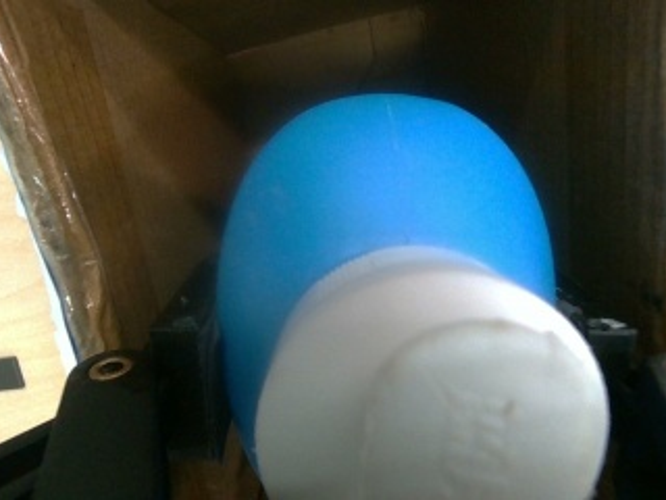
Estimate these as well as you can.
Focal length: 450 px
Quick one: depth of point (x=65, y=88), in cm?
7.4 cm
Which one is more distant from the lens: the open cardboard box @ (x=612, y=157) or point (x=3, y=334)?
Point (x=3, y=334)
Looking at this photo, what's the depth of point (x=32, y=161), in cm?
6.5 cm
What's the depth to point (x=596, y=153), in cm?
8.4 cm
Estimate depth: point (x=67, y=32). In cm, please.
7.8 cm
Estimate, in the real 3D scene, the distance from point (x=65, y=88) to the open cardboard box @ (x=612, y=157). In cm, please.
9.4 cm
